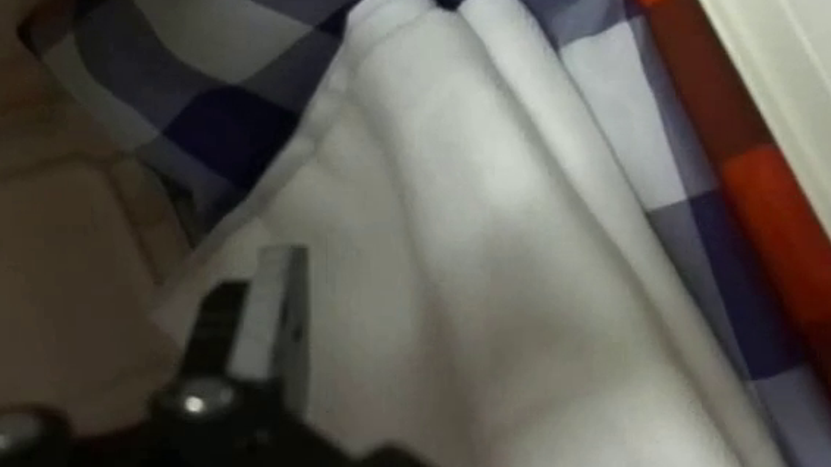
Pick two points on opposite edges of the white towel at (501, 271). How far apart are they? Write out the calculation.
Real size ≈ 15.1 cm
Opposite edges: (295, 133), (781, 460)
Size in the image = sqrt((781 - 295)^2 + (460 - 133)^2) = 586 px
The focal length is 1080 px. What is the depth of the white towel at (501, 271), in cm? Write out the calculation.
Depth = focal length * real size / size in the image = 1080 * 15.1 / 586 = 27.8 cm
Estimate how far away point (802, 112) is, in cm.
21.5
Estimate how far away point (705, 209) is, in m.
0.247
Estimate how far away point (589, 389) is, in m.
0.245
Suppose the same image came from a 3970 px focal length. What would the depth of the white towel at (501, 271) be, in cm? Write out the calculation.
Depth = focal length * real size / size in the image = 3970 * 15.1 / 586 = 102.3 cm
